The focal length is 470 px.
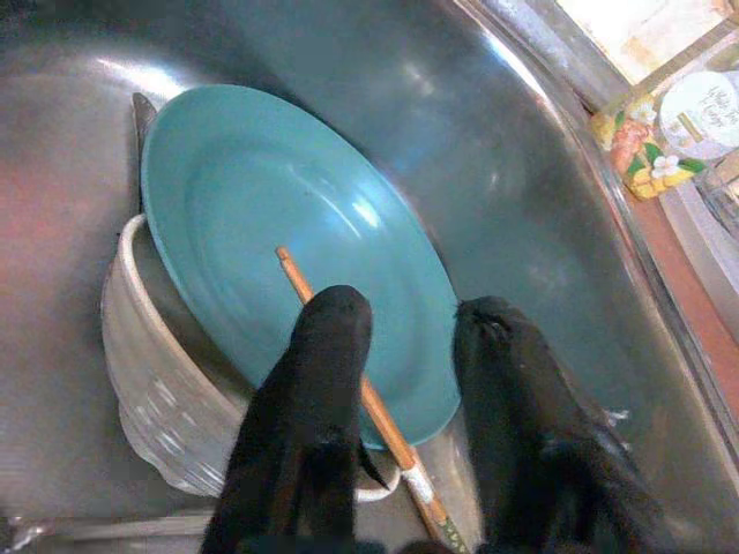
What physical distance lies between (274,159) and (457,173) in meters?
0.133

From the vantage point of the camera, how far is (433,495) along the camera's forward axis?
221mm

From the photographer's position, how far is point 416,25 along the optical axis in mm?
271

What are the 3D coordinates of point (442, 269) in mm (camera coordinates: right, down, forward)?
(53, -9, 348)

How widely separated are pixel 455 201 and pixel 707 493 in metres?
0.222

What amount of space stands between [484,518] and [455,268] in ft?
0.935

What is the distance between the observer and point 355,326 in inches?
3.39

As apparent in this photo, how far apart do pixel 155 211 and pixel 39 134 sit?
3.60 inches

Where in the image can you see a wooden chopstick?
(386,425)

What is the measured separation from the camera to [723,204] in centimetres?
41.5

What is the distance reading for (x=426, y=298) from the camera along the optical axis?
332mm

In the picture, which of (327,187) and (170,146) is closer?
(170,146)

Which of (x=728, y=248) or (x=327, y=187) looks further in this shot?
(x=728, y=248)

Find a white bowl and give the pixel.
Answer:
[162, 380]

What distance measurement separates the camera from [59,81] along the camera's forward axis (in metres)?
0.223

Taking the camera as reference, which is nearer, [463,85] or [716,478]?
[716,478]

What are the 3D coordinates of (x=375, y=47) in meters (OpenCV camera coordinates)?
(0.002, -0.141, 0.276)

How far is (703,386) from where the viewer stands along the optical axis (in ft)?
0.770

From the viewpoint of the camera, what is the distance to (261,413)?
0.068 metres
